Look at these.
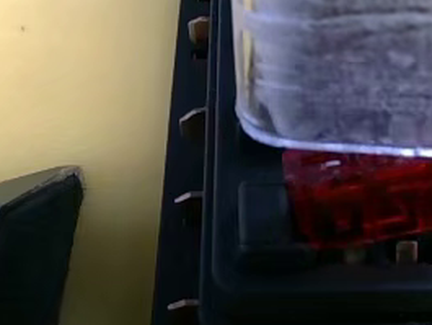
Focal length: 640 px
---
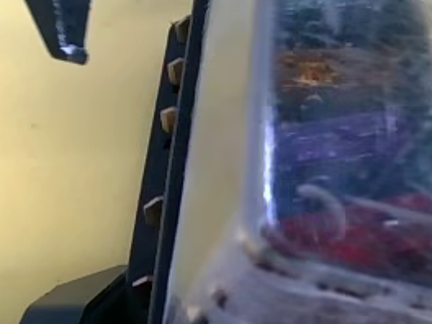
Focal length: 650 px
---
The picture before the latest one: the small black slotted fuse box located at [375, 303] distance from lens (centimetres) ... 7
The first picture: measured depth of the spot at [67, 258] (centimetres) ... 10
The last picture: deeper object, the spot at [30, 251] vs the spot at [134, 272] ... spot at [30, 251]
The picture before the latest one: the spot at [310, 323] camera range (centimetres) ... 7
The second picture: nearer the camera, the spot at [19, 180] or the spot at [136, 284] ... spot at [136, 284]
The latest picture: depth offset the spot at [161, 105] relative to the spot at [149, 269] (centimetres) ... 3
